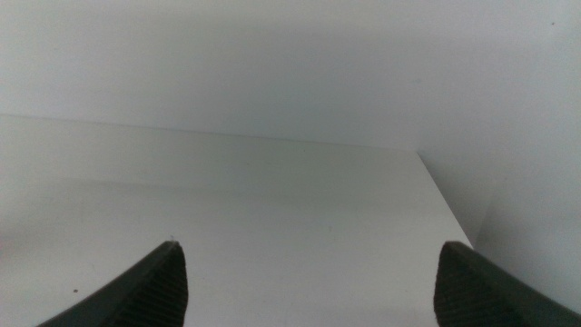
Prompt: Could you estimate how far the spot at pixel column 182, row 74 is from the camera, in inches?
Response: 23.7 inches.

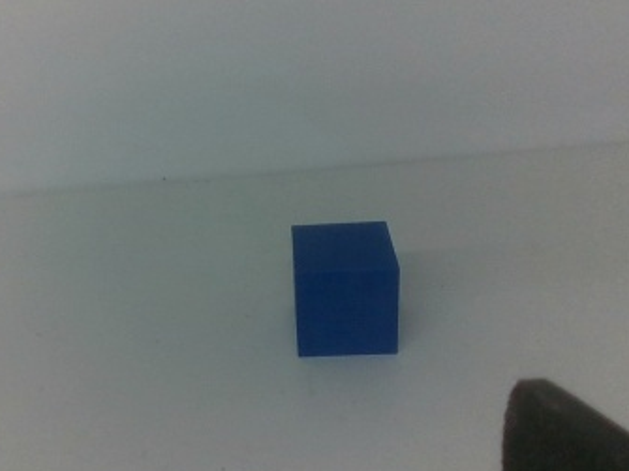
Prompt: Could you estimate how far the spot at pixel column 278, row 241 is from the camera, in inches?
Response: 21.4 inches.

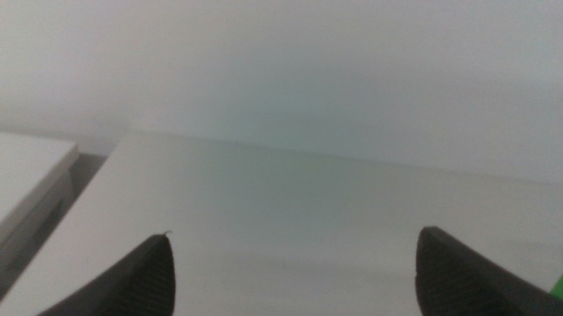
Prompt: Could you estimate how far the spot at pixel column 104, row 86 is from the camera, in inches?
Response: 23.8 inches.

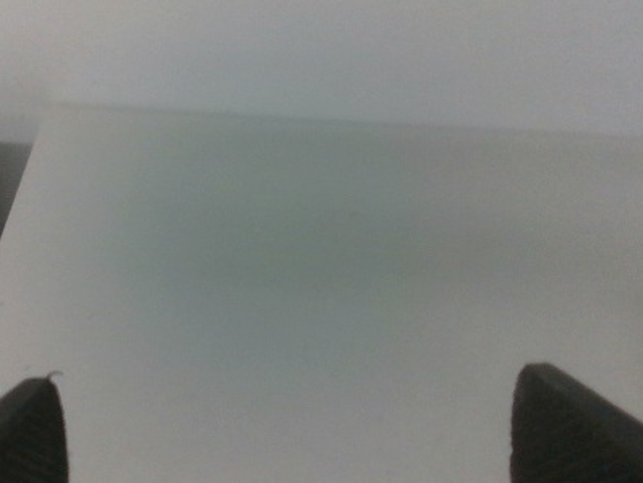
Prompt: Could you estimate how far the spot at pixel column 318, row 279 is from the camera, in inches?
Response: 23.0 inches.

